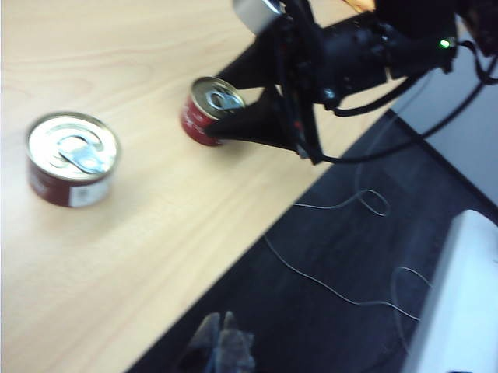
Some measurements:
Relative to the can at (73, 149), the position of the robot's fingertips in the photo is lower.
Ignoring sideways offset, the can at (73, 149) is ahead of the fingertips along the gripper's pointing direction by 5.7 in.
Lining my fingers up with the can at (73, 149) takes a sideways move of 4.3 in left.
